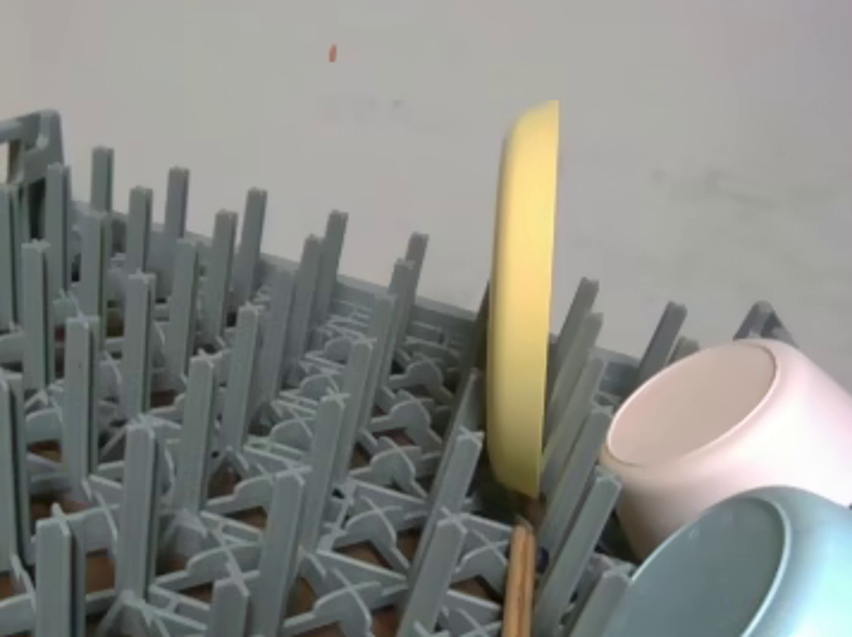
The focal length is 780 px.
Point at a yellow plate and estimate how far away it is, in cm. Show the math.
Position in the image: (531, 156)
Opposite edges: (511, 486), (528, 112)
Size in pixels = sqrt((528 - 511)^2 + (486 - 112)^2) = 374 px
Actual size: about 15.1 cm
Distance = focal length * actual size / size in pixels = 780 * 15.1 / 374 = 31.5 cm
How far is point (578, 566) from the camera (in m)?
0.311
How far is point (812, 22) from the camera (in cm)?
47.1
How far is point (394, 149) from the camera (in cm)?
57.2
